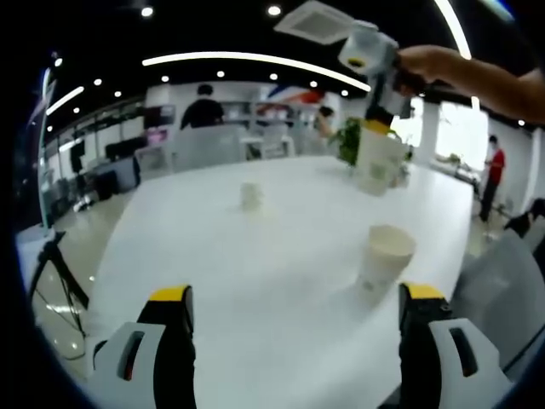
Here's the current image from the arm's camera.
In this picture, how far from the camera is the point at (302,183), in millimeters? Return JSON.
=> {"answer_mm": 740}
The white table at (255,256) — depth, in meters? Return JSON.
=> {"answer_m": 0.333}
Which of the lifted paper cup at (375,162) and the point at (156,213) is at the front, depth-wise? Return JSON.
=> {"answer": "lifted paper cup at (375,162)"}
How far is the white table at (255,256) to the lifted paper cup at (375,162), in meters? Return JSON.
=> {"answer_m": 0.260}
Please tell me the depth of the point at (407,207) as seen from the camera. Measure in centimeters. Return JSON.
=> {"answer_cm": 56.6}
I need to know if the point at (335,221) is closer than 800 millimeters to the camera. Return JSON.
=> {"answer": true}
